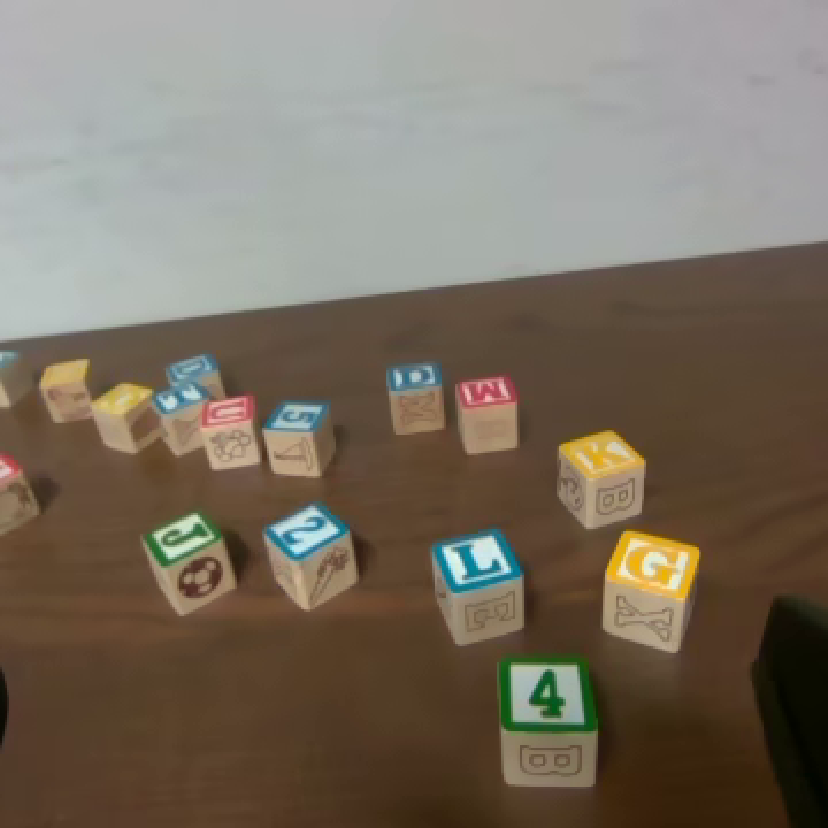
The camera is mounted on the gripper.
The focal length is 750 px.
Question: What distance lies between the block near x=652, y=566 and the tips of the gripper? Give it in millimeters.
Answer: 225 millimetres

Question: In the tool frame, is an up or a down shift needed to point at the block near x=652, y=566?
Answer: down

